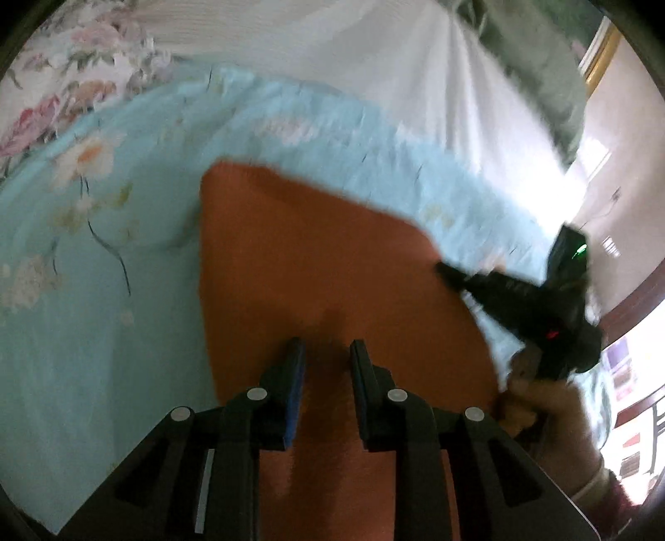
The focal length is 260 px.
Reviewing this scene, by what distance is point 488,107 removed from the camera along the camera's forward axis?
13.74 inches

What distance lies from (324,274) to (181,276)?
91mm

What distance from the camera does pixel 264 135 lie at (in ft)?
0.80

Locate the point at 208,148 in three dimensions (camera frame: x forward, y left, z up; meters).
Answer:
(0.206, 0.116, 0.127)

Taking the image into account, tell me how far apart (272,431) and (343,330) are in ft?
0.25

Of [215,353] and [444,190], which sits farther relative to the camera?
[444,190]

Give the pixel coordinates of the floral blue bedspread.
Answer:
[83, 291]

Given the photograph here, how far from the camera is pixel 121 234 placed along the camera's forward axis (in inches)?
5.39

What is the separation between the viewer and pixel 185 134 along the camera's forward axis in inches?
8.01

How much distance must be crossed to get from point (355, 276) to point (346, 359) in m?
0.06

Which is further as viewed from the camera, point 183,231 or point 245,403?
point 183,231

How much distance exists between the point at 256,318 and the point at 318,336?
0.03 metres

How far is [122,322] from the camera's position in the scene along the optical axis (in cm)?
11.3

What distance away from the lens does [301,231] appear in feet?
0.52

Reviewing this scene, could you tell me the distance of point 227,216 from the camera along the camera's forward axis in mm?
143

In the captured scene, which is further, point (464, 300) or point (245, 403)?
point (464, 300)

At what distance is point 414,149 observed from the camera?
372 mm

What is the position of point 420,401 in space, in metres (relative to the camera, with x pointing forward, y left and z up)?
(0.073, -0.030, -0.039)
